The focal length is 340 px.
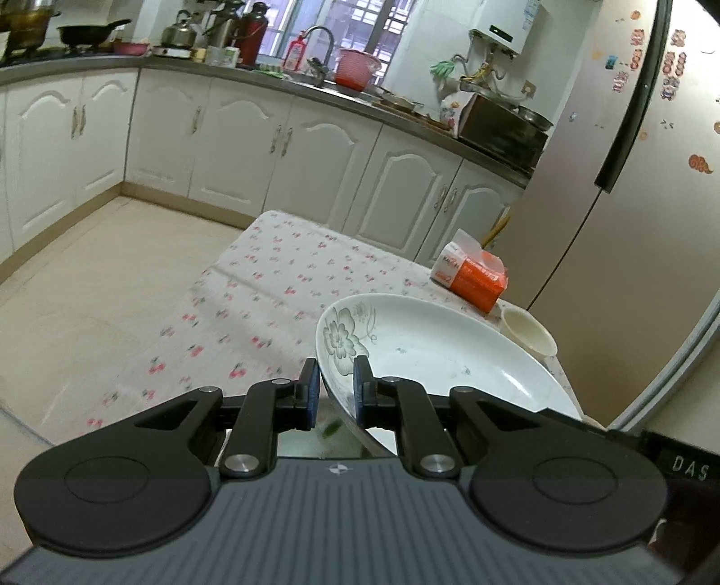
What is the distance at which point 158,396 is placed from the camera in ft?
0.71

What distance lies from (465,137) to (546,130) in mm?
454

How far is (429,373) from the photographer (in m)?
0.20

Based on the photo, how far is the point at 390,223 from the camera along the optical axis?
1463 millimetres

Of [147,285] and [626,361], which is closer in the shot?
[626,361]

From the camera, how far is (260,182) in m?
1.36

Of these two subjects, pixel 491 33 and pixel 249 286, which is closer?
pixel 249 286

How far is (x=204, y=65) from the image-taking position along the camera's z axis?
1082 millimetres

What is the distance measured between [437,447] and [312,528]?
33 mm

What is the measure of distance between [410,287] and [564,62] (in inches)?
75.30

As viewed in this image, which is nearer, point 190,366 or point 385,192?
point 190,366

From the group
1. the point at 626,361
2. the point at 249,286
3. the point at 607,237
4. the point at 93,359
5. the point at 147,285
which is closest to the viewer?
the point at 249,286

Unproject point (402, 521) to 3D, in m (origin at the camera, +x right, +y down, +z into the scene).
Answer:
(0.009, 0.039, 0.046)

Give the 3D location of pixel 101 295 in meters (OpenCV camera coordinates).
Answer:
(-0.792, 0.027, 0.894)

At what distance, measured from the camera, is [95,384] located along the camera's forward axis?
0.66 meters

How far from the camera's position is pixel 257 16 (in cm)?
120.7

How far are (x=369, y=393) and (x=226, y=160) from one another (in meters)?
1.42

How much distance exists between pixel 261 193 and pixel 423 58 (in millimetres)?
1115

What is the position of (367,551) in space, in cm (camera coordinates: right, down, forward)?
(0.3, 4.1, 4.0)

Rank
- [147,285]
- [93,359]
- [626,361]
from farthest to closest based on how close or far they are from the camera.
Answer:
1. [147,285]
2. [93,359]
3. [626,361]

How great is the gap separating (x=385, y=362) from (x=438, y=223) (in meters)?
1.37

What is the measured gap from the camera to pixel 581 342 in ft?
2.06

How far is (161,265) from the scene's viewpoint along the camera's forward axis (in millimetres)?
1123
